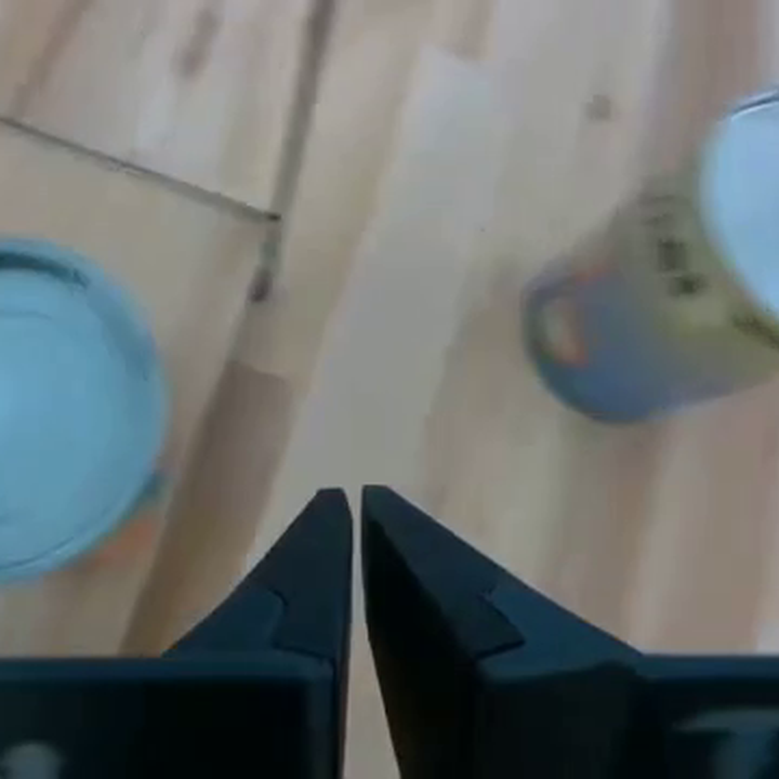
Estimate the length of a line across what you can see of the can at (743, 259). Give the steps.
Physical span ≈ 6.0 cm
Edges: (708, 136), (777, 373)
Span in the image = sqrt((777 - 708)^2 + (373 - 136)^2) = 247 px
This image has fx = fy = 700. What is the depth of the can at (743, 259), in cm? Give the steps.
Depth = focal length * physical span / span in the image = 700 * 6.0 / 247 = 17.0 cm
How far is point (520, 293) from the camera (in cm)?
25.5
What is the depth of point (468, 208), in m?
0.260
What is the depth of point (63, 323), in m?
0.133
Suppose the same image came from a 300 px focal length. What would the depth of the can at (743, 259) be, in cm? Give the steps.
Depth = focal length * physical span / span in the image = 300 * 6.0 / 247 = 7.3 cm
